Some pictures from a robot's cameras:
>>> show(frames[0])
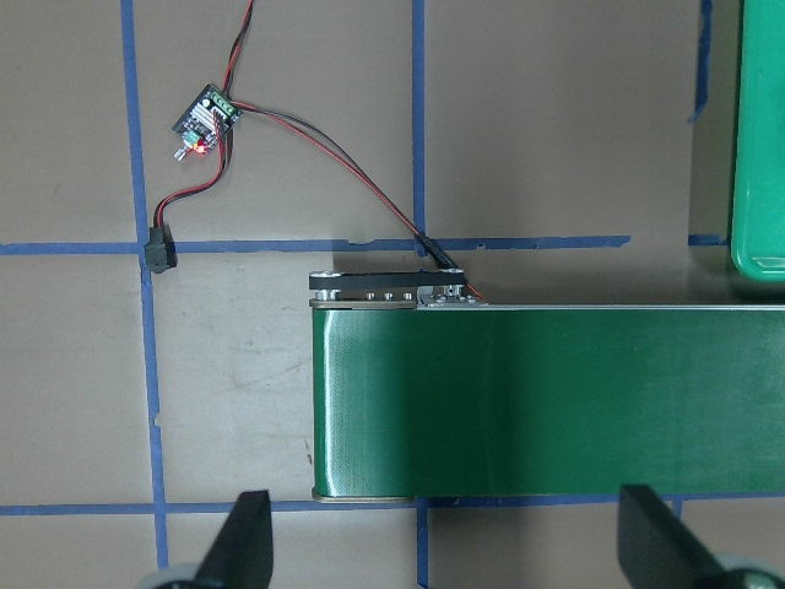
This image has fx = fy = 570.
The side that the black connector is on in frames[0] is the left.
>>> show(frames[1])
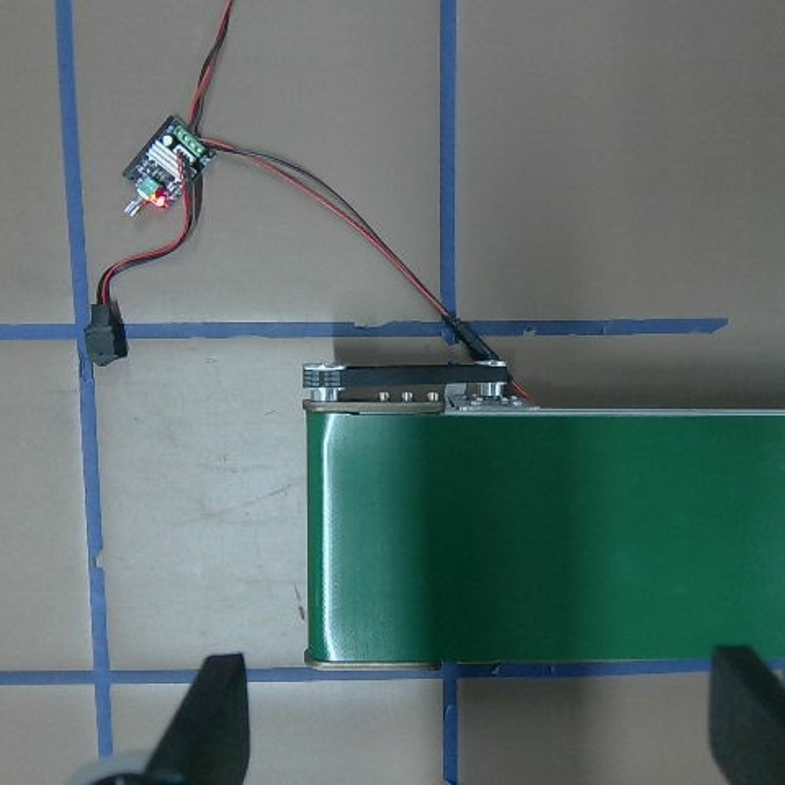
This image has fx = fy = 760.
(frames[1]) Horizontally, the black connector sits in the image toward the left.
